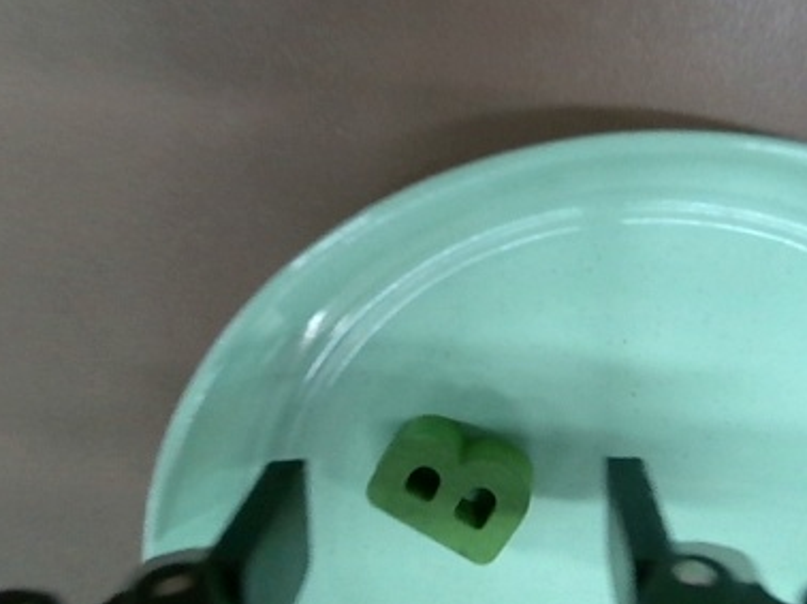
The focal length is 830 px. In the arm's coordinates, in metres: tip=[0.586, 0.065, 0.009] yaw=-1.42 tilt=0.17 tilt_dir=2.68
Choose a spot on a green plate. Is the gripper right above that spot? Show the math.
Green plate: pixel (780, 366)
Going straight down, the gripper lands at: (456, 486)
Gap right in the image ≈ 0.063 m
Gap up in the image ≈ 0.025 m
Image right, in the arm's axes = (cos(yaw), sin(yaw)) = (cos(-1.42), sin(-1.42)) = (0.150, -0.989)
Image up, in the arm's axes = (-sin(yaw), cos(yaw)) = (0.989, 0.150)
Move = gap right × image right + gap up × image up = 0.063 × (0.150, -0.989) + 0.025 × (0.989, 0.150) = (0.034, -0.059) m
Goal = tip + move = (0.586, 0.065) + (0.034, -0.059) = (0.620, 0.006) m
Length of the move = √(0.034² + (-0.059)²) = 0.068 m
Lined up (within 0.02 m)? 0.068 ≥ 0.02, so no
